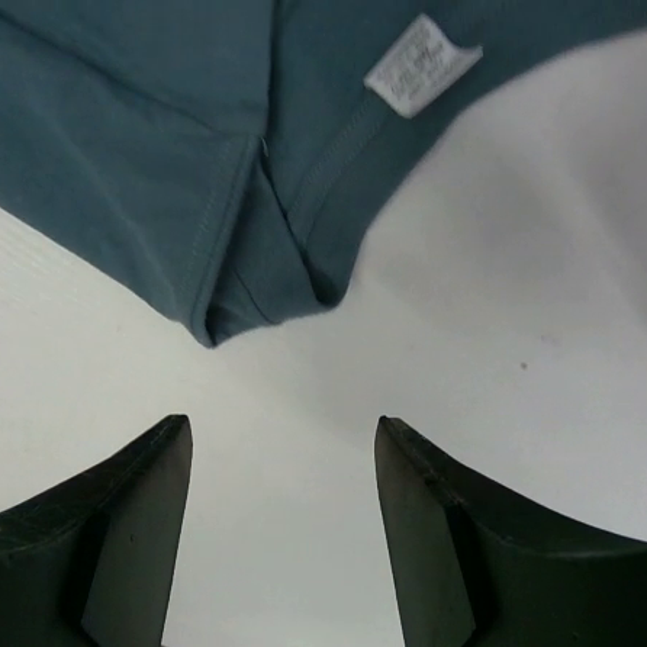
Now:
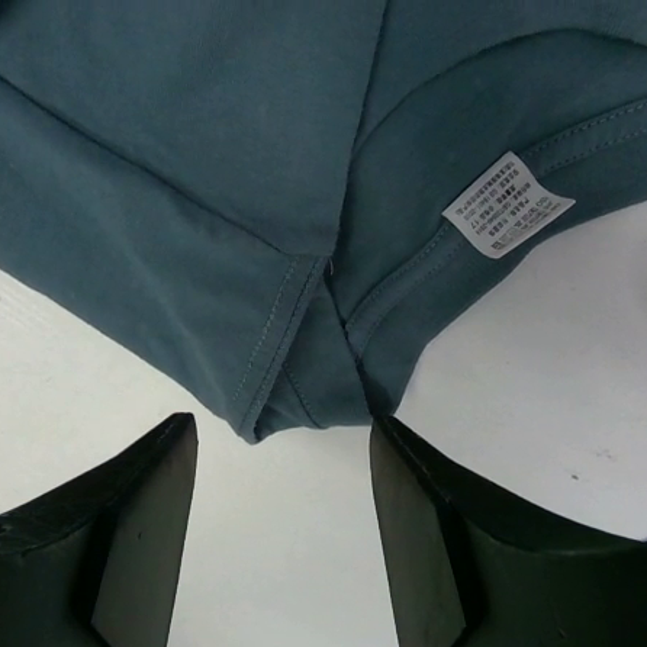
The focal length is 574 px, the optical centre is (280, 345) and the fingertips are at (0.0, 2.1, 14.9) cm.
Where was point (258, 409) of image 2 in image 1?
[207, 297]
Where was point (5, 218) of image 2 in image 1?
out of view
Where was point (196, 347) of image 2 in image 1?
[142, 240]
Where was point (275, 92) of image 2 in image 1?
out of view
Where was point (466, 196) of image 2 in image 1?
[384, 62]
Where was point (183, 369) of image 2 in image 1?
[133, 271]
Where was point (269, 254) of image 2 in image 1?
[203, 135]
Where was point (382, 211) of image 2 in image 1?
[307, 84]
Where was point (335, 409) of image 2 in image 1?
[285, 302]
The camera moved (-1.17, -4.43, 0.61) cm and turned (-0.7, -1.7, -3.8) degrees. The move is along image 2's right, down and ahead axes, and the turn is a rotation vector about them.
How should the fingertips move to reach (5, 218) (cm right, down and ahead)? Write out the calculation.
Match in image 1: out of view, so can't triangulate
Depth ≈ 19.1 cm
Right of the camera ≈ -9.3 cm
Down from the camera ≈ -4.3 cm
From the fingertips = (right, down, depth) - fingertips = (-9.3, -4.3, 19.1) - (0.0, 2.1, 14.9) = (-9.3, -6.4, 4.2) cm
Between the fingers? no
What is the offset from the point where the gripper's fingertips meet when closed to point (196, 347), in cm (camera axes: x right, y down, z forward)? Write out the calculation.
Match in image 1: (142, 240)
Lens distortion: small
Corrected for the turn = (142, 240) rotated by (0.7, 1.7, 3.8) degrees = (167, 225)
Parallax in y = 225 - 347 = -122 px
Pixels from centre = 225 - 345 = -120 px
Depth = (focal length × move down - pixels from centre × move ahead) / parallax = (574 × (-4.43) - (-120) × 0.61) / (-122) = (-2542.82 - (-73.2)) / (-122) = -2469.62 / (-122) = 20.2 cm
Right of the camera = (x - centre x) × depth / focal length = (196 - 280) × 20.2 / 574 = -3.0 cm
Down from the camera = (y - centre y) × depth / focal length = (347 - 345) × 20.2 / 574 = 0.1 cm
From the fingertips = (right, down, depth) - fingertips = (-3.0, 0.1, 20.2) - (0.0, 2.1, 14.9) = (-3.0, -2.0, 5.3) cm
Between the fingers? no
